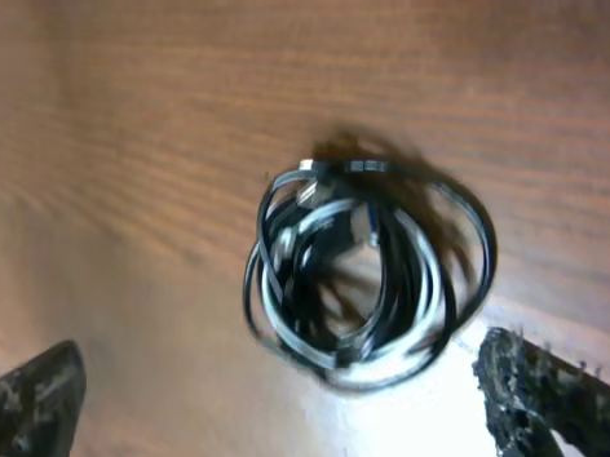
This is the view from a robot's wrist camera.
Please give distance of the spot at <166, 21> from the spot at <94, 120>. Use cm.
9.9
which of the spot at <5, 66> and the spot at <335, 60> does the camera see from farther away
spot at <5, 66>
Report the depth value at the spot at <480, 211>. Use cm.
18.3
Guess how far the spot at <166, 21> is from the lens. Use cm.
24.4
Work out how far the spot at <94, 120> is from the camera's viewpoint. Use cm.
29.6
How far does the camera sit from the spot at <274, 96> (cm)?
21.9
